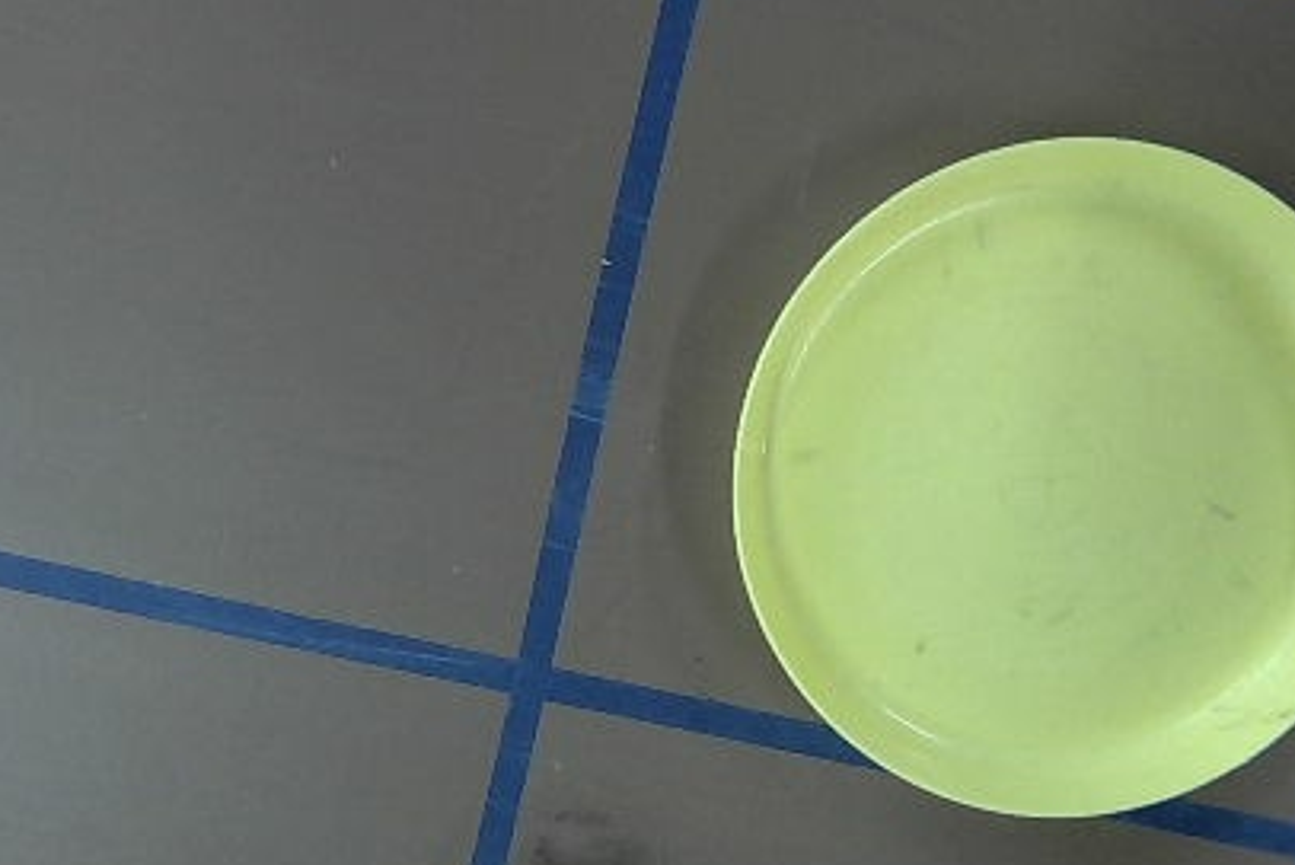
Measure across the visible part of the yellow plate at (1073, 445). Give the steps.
Real size ≈ 18.5 cm
Edge pixels: (1071, 138), (1071, 812)
Size in pixels = 812 − 138 = 674 px
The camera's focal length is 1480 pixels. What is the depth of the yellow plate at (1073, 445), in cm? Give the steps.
Distance = focal length × real size ÷ size in pixels = 1480 × 18.5 ÷ 674 = 40.6 cm
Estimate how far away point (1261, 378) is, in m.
0.408
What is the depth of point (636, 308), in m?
0.409
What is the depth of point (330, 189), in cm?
40.5
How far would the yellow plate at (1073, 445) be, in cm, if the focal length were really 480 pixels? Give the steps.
Distance = focal length × real size ÷ size in pixels = 480 × 18.5 ÷ 674 = 13.2 cm
